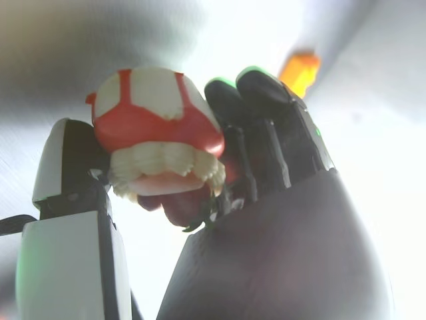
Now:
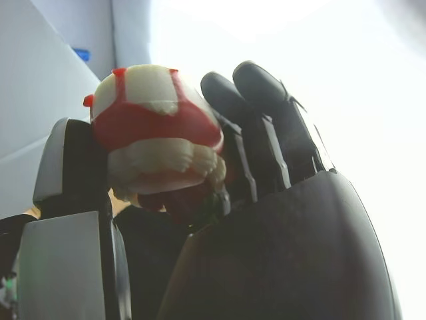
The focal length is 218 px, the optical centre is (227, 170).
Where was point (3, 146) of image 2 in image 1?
out of view
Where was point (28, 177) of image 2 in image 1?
out of view
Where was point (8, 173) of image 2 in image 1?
out of view
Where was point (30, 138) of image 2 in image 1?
out of view
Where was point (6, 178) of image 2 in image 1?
out of view
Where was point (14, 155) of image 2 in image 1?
out of view
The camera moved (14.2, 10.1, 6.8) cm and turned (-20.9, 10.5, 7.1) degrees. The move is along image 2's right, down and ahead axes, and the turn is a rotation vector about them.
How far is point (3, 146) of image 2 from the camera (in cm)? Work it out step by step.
In image 1: out of view, so can't triangulate
Estimated depth ≈ 17.0 cm
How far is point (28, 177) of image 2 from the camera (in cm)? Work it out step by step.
In image 1: out of view, so can't triangulate
Estimated depth ≈ 16.9 cm
